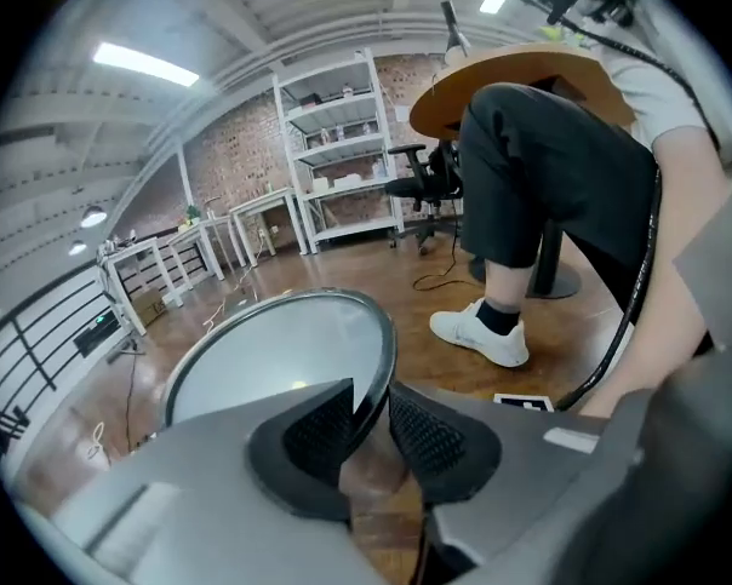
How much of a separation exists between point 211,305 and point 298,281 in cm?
76.8

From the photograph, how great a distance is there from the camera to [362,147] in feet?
5.35

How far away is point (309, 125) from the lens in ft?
5.23

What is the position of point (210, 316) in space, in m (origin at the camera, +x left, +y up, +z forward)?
(1.036, -0.162, 1.011)

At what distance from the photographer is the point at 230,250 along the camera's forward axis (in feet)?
8.81

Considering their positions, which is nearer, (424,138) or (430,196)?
(430,196)

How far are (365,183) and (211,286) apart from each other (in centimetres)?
208.9

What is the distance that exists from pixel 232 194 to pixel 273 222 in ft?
2.78

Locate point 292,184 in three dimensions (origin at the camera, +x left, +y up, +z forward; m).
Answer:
(0.993, 1.446, 2.168)

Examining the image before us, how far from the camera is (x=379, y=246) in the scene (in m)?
1.60

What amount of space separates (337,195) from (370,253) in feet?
4.12

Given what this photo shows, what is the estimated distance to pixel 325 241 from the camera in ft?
7.95

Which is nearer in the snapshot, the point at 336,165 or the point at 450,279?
the point at 450,279

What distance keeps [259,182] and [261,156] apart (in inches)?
14.22

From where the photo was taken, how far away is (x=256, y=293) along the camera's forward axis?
3.855 ft

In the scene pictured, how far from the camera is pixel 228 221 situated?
2.11 metres

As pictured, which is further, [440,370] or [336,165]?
[336,165]

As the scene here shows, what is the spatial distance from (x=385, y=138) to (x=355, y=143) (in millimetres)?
295

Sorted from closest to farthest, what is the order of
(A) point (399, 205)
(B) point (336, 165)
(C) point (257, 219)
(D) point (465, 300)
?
(D) point (465, 300) < (A) point (399, 205) < (B) point (336, 165) < (C) point (257, 219)

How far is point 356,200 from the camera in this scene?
2227 mm

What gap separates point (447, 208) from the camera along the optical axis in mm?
2117

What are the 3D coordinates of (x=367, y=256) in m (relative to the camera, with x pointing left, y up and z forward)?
(-0.013, 0.282, 1.398)

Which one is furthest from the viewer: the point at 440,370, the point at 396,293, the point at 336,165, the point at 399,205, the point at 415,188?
the point at 336,165
